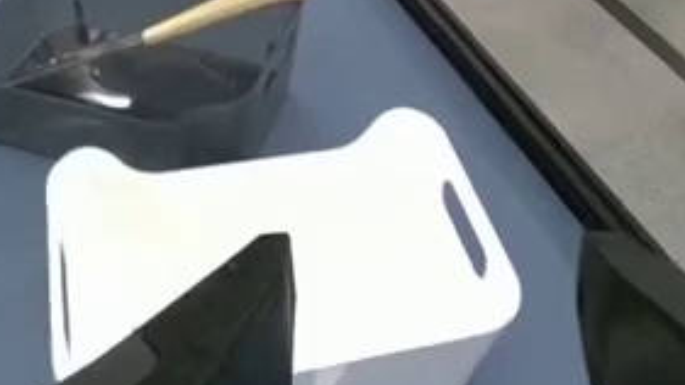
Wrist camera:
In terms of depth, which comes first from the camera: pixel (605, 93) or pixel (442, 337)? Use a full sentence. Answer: Of pixel (605, 93) and pixel (442, 337), nearest the camera position is pixel (442, 337).
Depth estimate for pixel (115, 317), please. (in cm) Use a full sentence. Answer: The depth of pixel (115, 317) is 39.9 cm.
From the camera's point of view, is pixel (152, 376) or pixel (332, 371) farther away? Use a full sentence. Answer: Out of pixel (332, 371) and pixel (152, 376), the one further from the camera is pixel (332, 371).
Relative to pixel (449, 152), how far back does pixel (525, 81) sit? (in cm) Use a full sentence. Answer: Measured from the camera, pixel (525, 81) sits behind pixel (449, 152) by 143.8 cm.
